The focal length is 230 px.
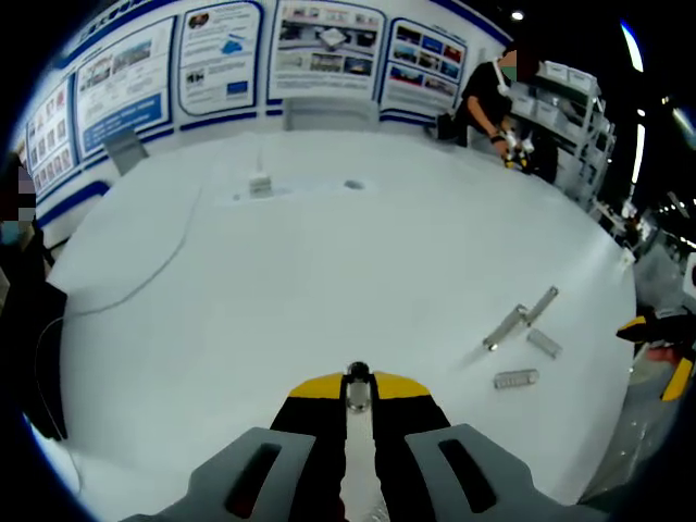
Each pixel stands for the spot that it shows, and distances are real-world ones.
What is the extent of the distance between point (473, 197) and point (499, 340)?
1.316 feet

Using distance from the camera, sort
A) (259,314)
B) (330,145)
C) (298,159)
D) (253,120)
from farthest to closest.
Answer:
(253,120), (330,145), (298,159), (259,314)

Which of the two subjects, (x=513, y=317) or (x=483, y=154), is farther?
(x=483, y=154)

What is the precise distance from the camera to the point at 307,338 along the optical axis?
18.1 centimetres

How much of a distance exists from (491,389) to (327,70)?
2163mm

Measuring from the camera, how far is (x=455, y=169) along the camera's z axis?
631mm

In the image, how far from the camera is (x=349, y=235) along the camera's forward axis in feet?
0.957

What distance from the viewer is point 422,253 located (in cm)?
28.2

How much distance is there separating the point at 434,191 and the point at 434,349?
359mm

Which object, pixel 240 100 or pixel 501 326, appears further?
pixel 240 100

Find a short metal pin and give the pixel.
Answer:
[358, 398]

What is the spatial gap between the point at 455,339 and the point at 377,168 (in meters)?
0.432

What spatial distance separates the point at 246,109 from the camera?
1420mm

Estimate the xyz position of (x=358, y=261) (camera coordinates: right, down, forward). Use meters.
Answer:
(0.007, -0.005, 0.257)

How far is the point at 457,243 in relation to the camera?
1.025ft

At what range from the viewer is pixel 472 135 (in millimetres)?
1087

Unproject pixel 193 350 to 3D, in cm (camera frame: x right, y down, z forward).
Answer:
(-13.5, 7.2, 15.2)

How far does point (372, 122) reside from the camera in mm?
887
